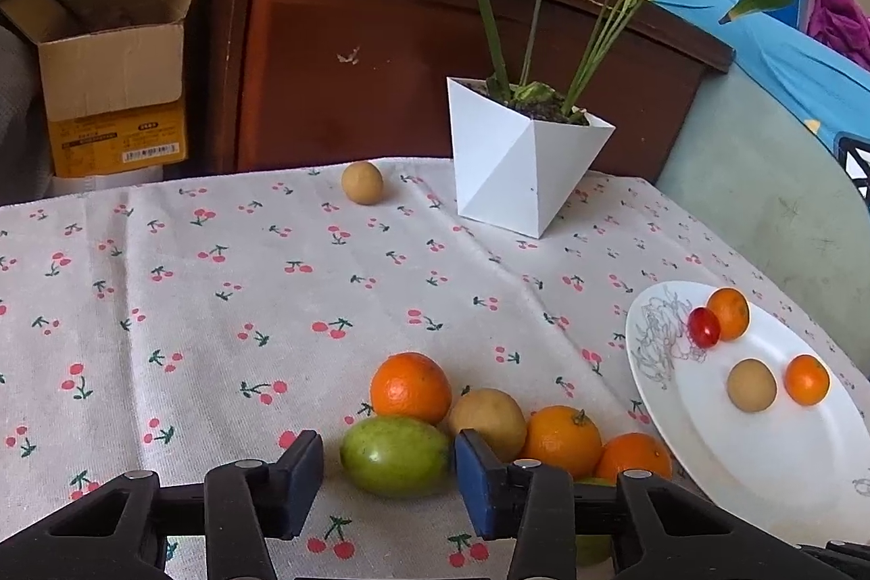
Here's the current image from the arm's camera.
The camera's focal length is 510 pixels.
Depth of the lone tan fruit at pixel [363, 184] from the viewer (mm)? Roughly 302 mm
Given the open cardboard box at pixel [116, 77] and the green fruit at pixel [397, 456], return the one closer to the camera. The green fruit
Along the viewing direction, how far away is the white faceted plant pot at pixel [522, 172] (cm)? Roughly 28.6 cm
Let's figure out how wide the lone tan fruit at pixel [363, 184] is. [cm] Roughly 2.7 cm
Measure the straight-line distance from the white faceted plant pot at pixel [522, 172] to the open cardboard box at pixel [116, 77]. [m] Roughly 0.321 m
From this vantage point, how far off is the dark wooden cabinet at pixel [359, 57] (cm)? Roughly 28.7 cm
